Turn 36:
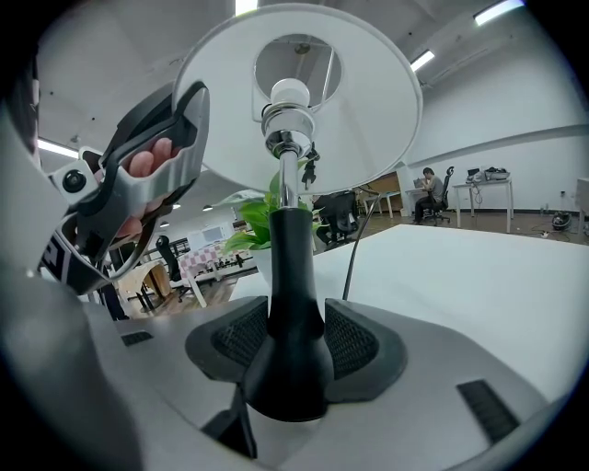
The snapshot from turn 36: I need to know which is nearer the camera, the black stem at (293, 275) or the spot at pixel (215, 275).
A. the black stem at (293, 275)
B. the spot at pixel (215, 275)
A
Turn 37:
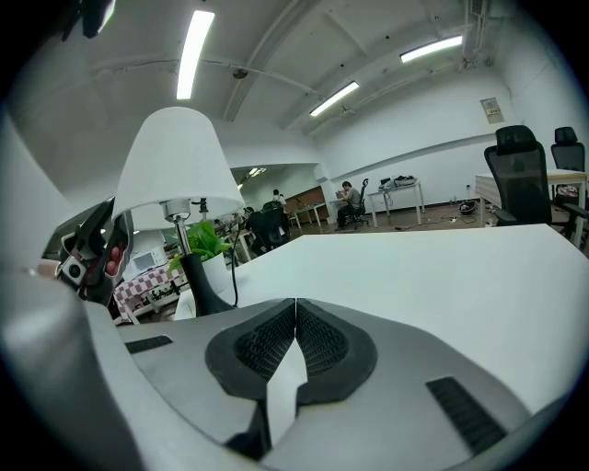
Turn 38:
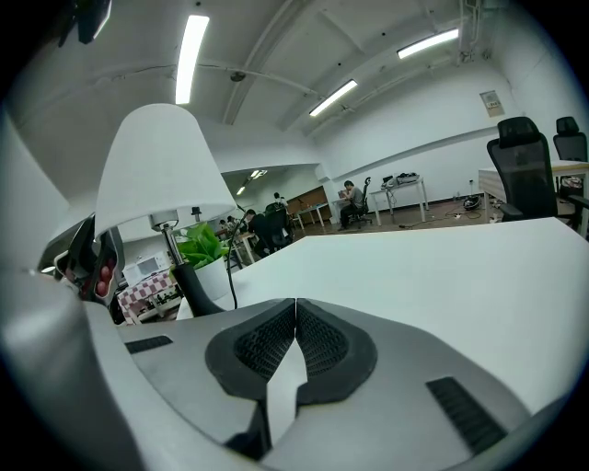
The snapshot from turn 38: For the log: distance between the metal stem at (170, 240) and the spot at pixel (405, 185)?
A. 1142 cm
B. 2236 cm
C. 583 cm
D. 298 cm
D
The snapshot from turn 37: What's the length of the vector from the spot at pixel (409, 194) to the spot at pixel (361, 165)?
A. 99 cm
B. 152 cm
B
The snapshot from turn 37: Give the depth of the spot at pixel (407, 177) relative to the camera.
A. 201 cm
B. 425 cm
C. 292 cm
A
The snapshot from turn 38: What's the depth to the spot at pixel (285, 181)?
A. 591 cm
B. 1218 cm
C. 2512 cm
A
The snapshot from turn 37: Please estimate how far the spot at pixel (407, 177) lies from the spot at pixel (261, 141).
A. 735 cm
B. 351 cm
B
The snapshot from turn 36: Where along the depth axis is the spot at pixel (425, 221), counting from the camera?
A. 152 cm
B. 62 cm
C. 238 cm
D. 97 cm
C
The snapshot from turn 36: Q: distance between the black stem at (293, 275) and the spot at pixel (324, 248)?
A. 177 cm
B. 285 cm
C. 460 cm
B
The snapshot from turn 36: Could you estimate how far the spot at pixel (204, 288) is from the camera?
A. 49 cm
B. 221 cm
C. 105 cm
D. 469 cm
B
